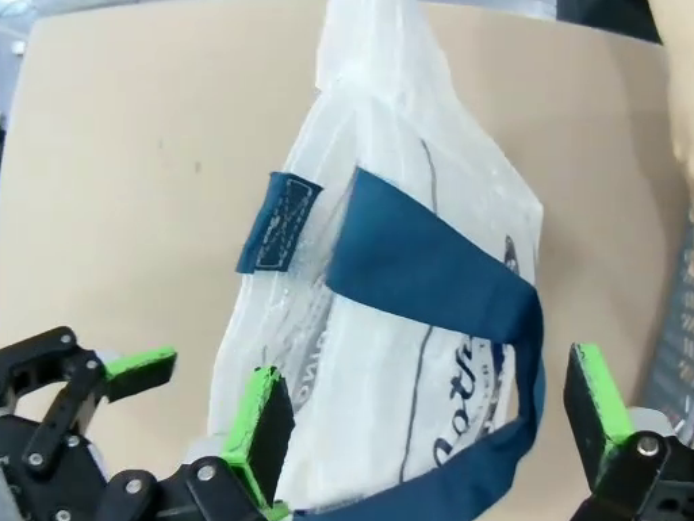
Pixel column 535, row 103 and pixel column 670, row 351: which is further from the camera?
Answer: pixel column 535, row 103
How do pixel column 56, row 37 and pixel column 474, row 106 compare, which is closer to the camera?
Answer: pixel column 474, row 106
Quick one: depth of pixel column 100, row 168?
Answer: 52.8 centimeters
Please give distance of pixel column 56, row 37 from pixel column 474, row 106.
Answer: 56.8 centimeters
